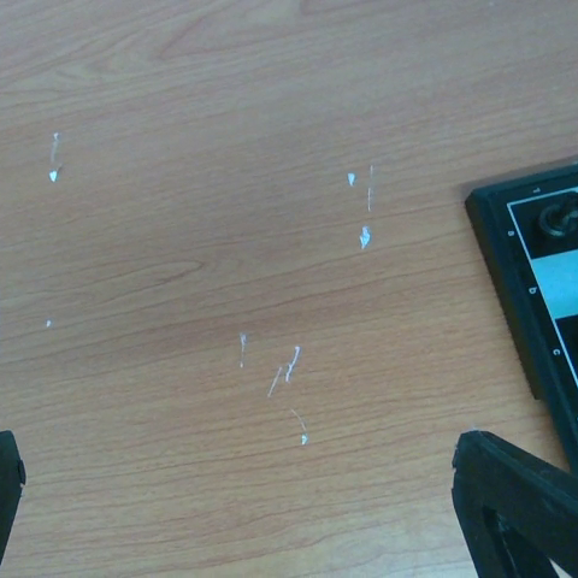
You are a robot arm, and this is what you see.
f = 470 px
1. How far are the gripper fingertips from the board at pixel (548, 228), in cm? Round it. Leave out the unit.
22
